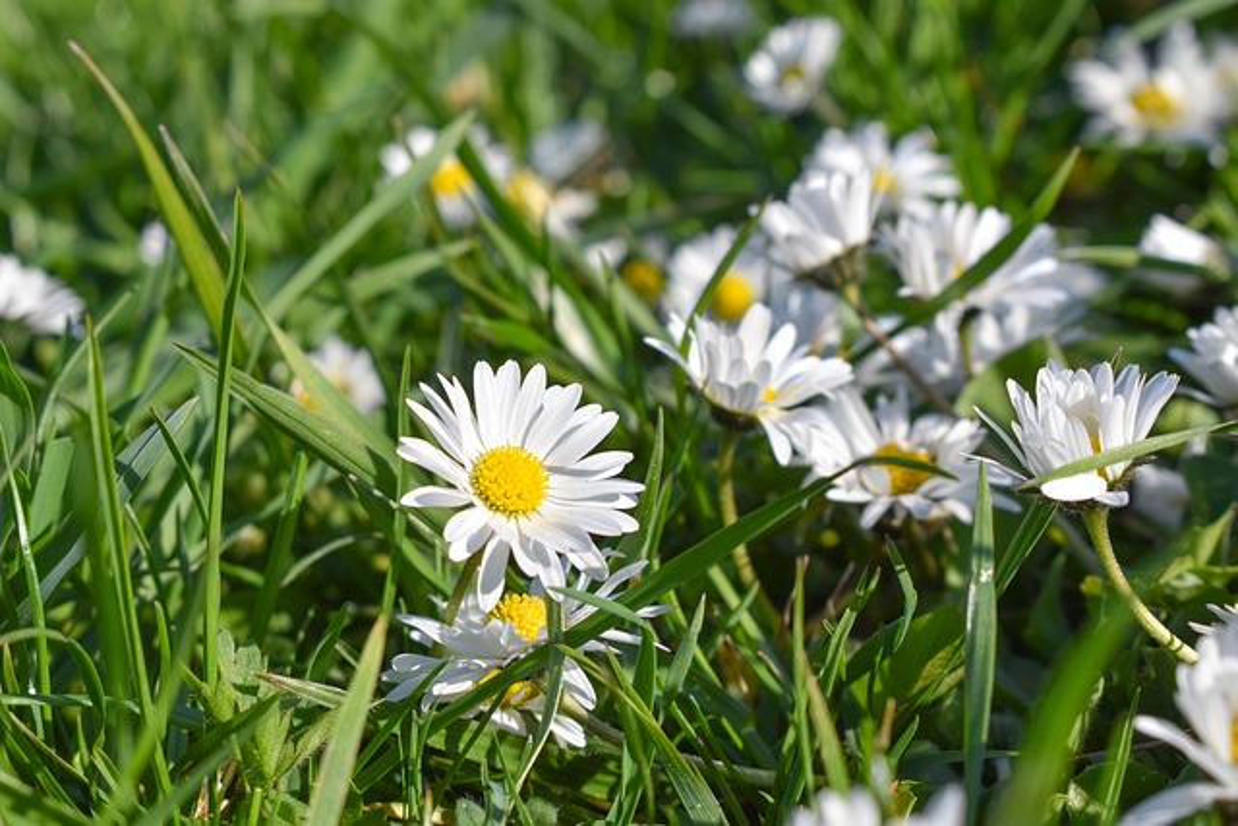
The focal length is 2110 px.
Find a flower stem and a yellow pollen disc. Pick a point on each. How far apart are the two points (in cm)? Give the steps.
Flower stem: at (1128, 592), depth ~ 19.3 cm
Yellow pollen disc: at (509, 480), depth ~ 20.1 cm
Difference in the image plane ~ 5.8 cm
Depth difference = 20.1 - 19.3 = 0.8 cm
Straight-line distance = sqrt(difference in the image plane**2 + depth difference**2) = sqrt(5.8**2 + 0.8**2) = 5.9 cm
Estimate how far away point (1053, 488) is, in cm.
19.4
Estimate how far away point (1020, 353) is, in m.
0.25
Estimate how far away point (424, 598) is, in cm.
21.7
